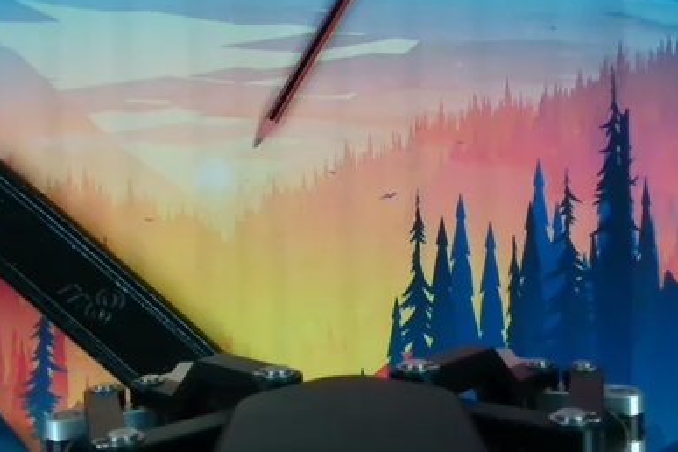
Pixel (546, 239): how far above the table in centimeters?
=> Its height is 0.0cm.
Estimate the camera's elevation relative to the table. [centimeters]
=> It's 44.5cm up.
